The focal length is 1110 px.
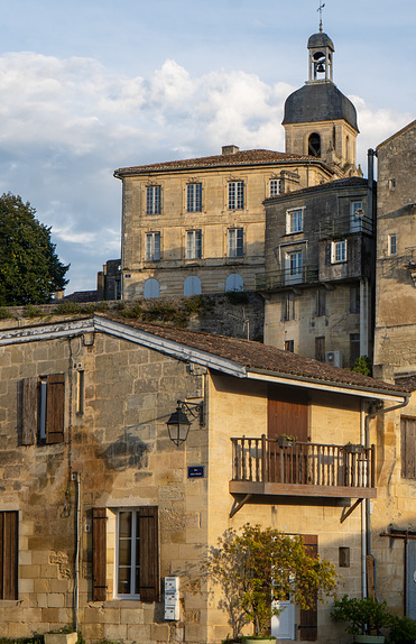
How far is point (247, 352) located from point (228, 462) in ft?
8.90

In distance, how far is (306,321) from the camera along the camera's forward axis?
173ft

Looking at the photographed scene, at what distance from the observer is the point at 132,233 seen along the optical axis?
66094 mm

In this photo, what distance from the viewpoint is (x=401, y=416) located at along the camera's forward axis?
2414 cm

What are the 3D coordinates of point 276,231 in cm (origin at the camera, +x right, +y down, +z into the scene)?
(352, -464, 5711)

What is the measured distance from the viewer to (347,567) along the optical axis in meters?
22.6

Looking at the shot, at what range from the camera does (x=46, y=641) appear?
21.0 metres

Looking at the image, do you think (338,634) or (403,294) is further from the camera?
(403,294)

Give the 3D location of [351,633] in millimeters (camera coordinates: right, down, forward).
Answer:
(2815, 6102, 21748)

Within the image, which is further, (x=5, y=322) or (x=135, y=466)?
(x=5, y=322)

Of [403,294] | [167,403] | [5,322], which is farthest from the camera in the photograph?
[5,322]

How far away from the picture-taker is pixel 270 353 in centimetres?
2376

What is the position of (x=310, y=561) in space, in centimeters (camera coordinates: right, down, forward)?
(186, 437, 2024)

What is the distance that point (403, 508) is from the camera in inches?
940

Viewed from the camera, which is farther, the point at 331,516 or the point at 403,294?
the point at 403,294

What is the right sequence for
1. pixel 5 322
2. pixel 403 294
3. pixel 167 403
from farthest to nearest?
pixel 5 322, pixel 403 294, pixel 167 403

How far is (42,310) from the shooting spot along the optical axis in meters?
60.7

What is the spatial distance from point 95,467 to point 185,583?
3067mm

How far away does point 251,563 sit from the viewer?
20.0 meters

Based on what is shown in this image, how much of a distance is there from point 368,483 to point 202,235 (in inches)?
1716

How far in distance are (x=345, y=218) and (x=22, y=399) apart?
111ft

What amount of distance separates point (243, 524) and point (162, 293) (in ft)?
144

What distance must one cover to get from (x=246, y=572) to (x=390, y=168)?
1245 inches
